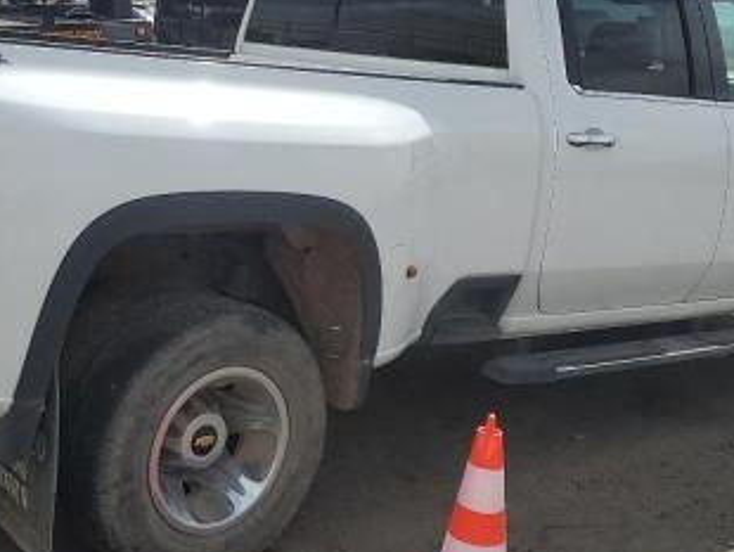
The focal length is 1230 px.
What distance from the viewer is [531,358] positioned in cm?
445

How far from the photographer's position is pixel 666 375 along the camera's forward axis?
6.40 meters

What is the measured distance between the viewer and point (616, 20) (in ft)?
15.3

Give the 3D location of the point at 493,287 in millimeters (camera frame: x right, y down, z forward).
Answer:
(428, 39, 4237)

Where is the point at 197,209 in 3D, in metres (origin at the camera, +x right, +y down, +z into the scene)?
(-0.43, -0.17, 3.13)

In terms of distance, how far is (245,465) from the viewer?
3.65 metres

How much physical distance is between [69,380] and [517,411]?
8.92ft

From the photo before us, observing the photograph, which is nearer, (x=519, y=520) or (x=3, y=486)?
(x=3, y=486)

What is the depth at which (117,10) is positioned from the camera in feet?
22.9

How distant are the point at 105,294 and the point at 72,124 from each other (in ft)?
2.38

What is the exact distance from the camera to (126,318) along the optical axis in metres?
3.32

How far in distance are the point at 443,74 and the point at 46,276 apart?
1.98 metres

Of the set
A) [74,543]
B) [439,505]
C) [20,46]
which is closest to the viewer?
[20,46]

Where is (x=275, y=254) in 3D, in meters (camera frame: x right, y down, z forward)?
(-0.28, -0.07, 3.73)

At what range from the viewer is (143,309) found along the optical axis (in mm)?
3340

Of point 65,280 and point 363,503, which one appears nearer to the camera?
point 65,280

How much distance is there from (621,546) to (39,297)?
225 cm

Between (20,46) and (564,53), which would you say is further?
(564,53)

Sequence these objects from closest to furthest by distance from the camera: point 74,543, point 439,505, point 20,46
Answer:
1. point 20,46
2. point 74,543
3. point 439,505

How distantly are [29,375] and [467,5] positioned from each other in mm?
2289

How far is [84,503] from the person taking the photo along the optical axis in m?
3.27

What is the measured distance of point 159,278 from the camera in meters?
3.57

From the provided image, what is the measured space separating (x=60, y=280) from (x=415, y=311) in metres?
1.36
